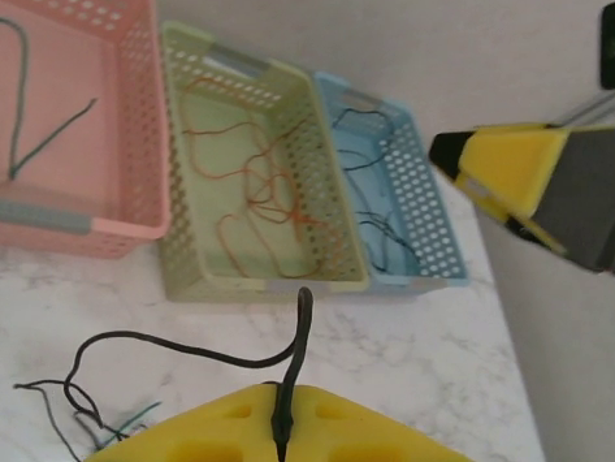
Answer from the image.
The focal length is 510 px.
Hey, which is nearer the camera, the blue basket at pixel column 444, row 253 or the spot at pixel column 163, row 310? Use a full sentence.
Between the blue basket at pixel column 444, row 253 and the spot at pixel column 163, row 310, the lens is nearest to the spot at pixel column 163, row 310.
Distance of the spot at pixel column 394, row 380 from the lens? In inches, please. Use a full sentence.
From the lens, the spot at pixel column 394, row 380 is about 25.1 inches away.
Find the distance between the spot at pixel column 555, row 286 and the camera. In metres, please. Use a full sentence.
The camera sees the spot at pixel column 555, row 286 at a depth of 0.911 metres.
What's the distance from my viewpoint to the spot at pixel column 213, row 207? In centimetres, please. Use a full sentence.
Along the camera's viewing axis, the spot at pixel column 213, row 207 is 56.1 centimetres out.
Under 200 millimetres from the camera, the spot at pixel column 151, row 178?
no
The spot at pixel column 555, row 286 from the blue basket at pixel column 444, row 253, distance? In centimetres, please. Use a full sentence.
Going straight from the spot at pixel column 555, row 286 to the blue basket at pixel column 444, row 253 covers 31.2 centimetres.
